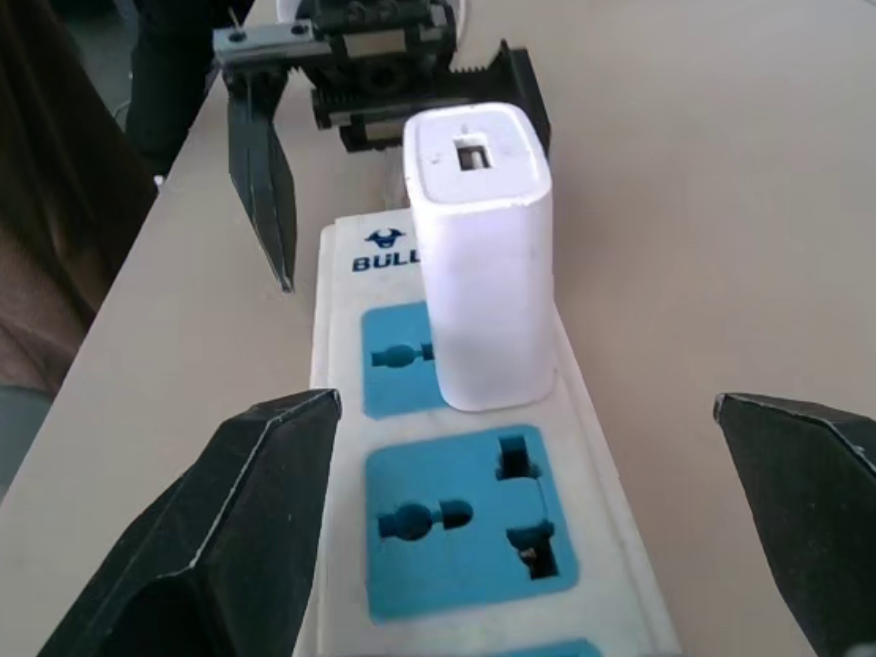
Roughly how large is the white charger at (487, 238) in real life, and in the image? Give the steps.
Actual size ~ 6.2 cm
Edges: (468, 106), (511, 406)
Apparent size = sqrt((511 - 468)**2 + (406 - 106)**2) = 303 px
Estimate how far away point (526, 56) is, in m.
0.206
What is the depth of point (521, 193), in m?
0.104
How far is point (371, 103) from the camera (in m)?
0.209
